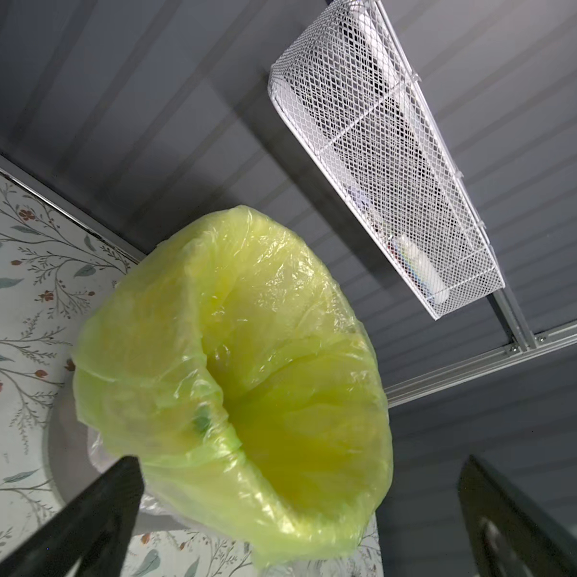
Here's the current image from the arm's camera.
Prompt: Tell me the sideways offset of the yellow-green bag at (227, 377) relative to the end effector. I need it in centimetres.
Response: 9.1 left

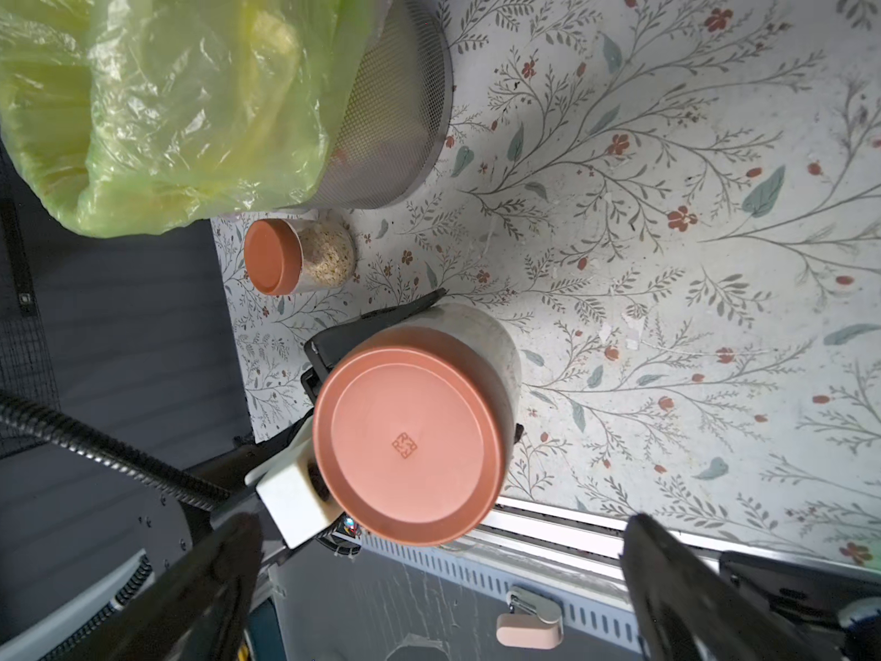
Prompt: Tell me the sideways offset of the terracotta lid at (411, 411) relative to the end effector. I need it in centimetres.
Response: 1.4 left

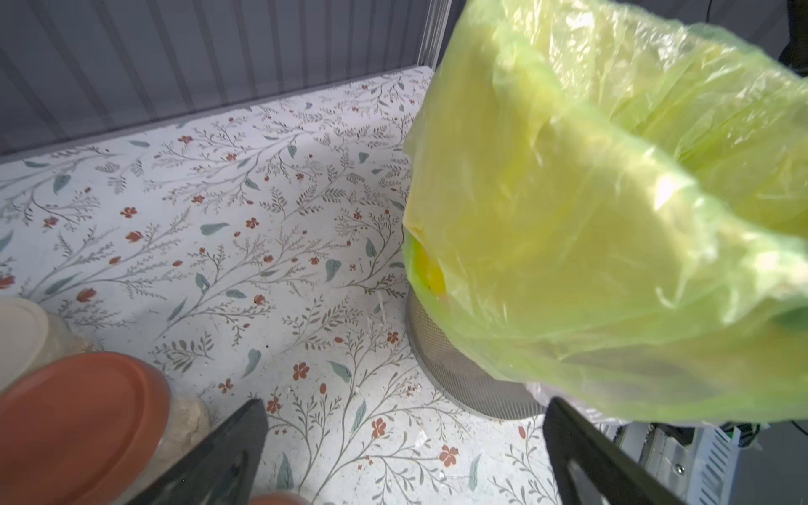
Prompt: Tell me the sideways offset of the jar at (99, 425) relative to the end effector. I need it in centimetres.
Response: 17.1 left

